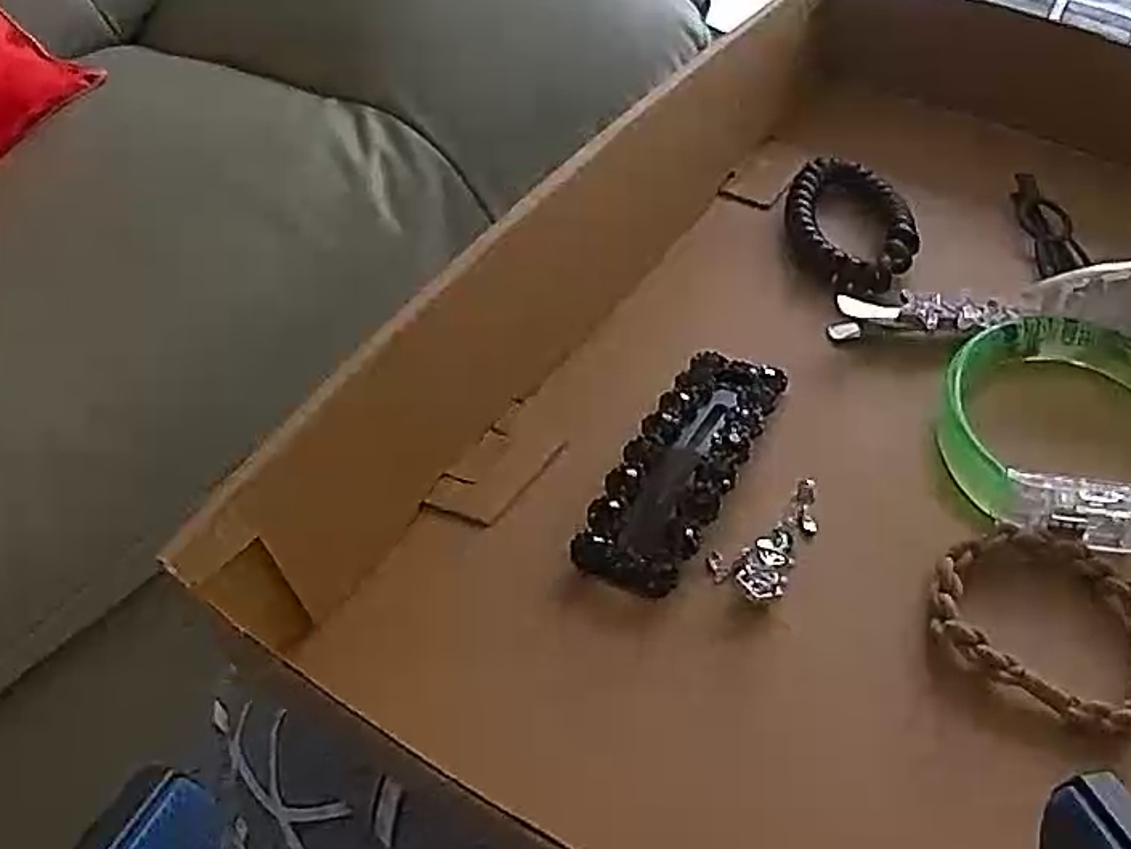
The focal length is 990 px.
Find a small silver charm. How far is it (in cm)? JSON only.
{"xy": [767, 556], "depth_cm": 23.0}
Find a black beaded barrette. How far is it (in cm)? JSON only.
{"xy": [681, 469], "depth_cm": 24.6}
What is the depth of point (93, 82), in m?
0.64
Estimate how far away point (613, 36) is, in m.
0.56
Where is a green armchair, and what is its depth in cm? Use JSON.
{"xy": [2, 291], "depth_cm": 48.2}
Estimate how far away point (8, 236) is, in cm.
51.4
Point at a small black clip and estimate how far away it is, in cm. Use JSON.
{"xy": [1041, 220], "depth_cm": 30.8}
